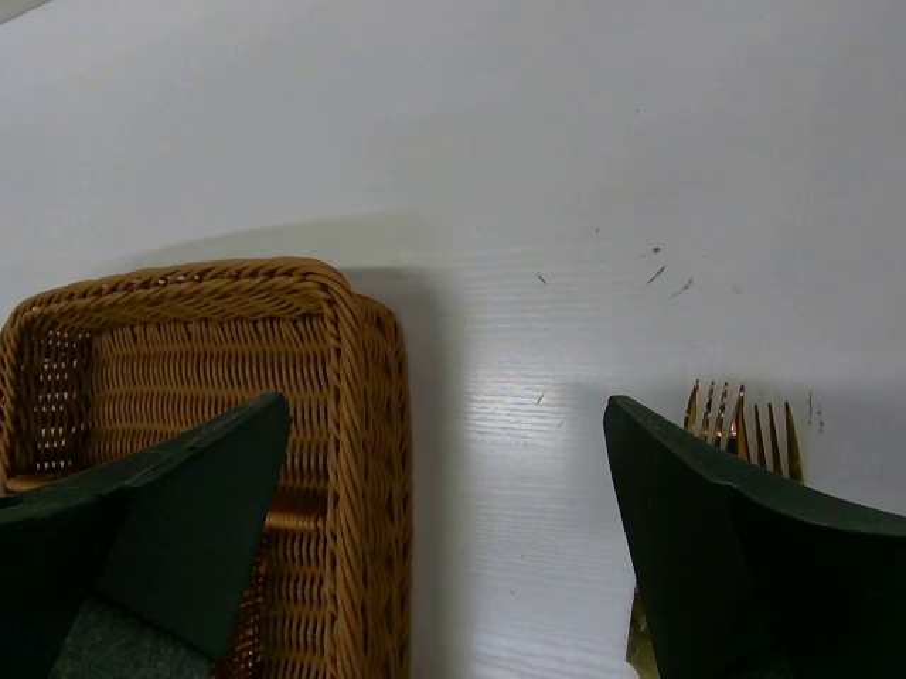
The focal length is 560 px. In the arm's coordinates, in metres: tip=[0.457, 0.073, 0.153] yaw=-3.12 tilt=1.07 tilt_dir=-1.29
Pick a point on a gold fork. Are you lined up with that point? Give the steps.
Gold fork: pixel (734, 439)
Going straight down, the gripper lands at: (573, 409)
Offset right in the image: about 0.070 m
Offset up in the image: about -0.013 m
Image right, in the arm's axes = (cos(yaw), sin(yaw)) = (cos(-3.12), sin(-3.12)) = (-1.000, -0.022)
Image up, in the arm's axes = (-sin(yaw), cos(yaw)) = (0.022, -1.000)
Move = offset right * image right + offset up * image up = 0.070 * (-1.000, -0.022) + (-0.013) * (0.022, -1.000) = (-0.070, 0.011) m
Target = tip + move = (0.457, 0.073) + (-0.070, 0.011) = (0.387, 0.084) m
Distance to move = sqrt((-0.070)^2 + 0.011^2) = 0.071 m
Lined up (within 0.02 m)? 0.071 >= 0.02, so no
